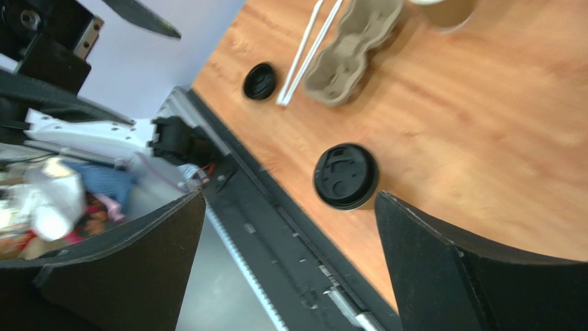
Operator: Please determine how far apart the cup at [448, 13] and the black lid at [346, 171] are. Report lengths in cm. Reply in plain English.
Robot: The vector from the cup at [448, 13] to the black lid at [346, 171] has a length of 26.8 centimetres.
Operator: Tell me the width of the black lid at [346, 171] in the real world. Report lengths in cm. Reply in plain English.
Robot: To grasp the black lid at [346, 171], the gripper must open about 8.1 centimetres.
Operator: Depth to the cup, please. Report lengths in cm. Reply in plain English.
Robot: The camera is separated from the cup by 40.7 centimetres.
